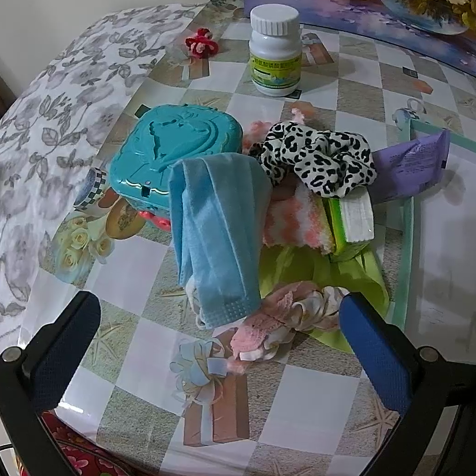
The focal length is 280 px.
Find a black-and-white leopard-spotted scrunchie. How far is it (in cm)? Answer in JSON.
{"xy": [316, 162], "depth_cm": 15.9}
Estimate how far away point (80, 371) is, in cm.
20.0
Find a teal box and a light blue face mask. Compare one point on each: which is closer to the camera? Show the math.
Teal box: pixel (168, 146), depth ≈ 17.9 cm
Light blue face mask: pixel (214, 238), depth ≈ 14.2 cm
Depths: 14.2 < 17.9
Answer: light blue face mask
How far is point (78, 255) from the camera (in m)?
0.246
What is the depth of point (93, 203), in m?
0.272
